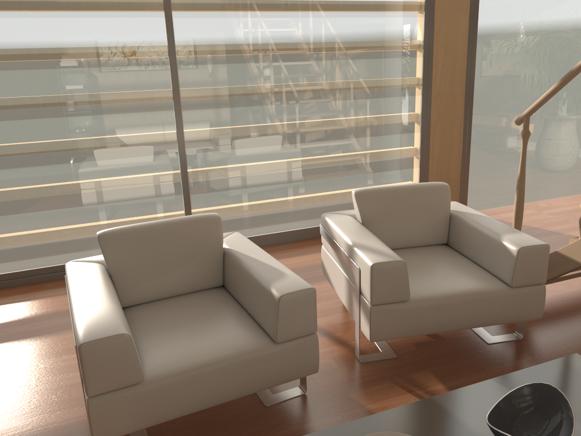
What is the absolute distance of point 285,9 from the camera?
380 centimetres

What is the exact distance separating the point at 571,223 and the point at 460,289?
2.72m

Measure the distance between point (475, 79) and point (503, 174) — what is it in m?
1.02

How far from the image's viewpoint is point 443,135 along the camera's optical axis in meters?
4.59

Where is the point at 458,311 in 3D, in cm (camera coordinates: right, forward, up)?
(78, 234, -44)

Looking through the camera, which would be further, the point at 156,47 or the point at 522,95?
the point at 522,95

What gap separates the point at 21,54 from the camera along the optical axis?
328 centimetres

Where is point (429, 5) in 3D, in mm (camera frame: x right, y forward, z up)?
(1163, 4217, 1781)

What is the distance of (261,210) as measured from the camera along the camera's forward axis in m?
4.13

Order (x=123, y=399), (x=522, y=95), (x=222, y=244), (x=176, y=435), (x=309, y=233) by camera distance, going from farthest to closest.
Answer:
(x=522, y=95), (x=309, y=233), (x=222, y=244), (x=176, y=435), (x=123, y=399)

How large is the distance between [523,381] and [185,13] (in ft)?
10.2

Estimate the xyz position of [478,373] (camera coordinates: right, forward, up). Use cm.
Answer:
(88, 236, -73)

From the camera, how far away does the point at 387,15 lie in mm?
4105

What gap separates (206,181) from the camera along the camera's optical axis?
12.8 ft

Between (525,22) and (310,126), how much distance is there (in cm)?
232

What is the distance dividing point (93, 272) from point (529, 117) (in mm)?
2343

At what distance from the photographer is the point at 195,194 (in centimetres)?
390

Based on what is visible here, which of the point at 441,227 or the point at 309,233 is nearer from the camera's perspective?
the point at 441,227

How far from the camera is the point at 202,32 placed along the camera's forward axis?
3.63 metres

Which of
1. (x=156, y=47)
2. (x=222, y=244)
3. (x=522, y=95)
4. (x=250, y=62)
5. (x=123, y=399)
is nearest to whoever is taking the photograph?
(x=123, y=399)

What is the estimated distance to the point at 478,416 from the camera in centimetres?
162

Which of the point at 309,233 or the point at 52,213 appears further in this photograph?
the point at 309,233

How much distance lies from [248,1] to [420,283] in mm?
2467
